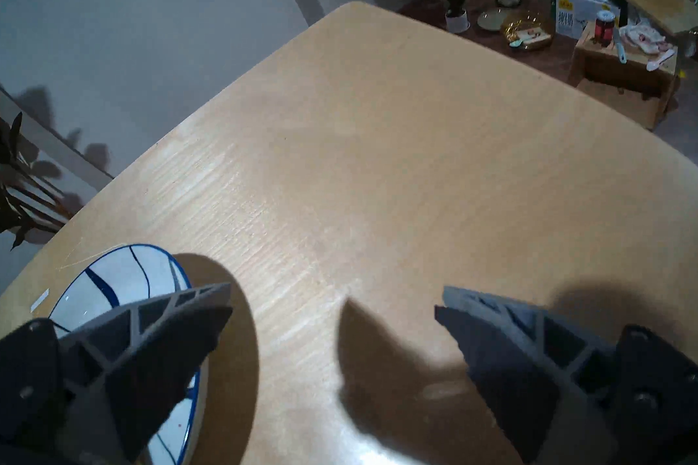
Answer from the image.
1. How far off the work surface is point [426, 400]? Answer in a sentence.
Its height is 0 millimetres.
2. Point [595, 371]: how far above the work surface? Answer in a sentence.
It's 85 millimetres up.
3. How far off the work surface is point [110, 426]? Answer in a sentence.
Its height is 119 millimetres.
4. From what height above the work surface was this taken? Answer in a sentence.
The camera is at 169 millimetres.
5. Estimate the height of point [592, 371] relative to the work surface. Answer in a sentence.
It's 85 millimetres up.
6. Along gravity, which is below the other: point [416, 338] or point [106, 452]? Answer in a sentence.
Point [416, 338] is lower.
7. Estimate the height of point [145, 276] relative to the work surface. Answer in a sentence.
Its height is 20 millimetres.
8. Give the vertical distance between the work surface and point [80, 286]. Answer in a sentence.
It's 36 millimetres up.
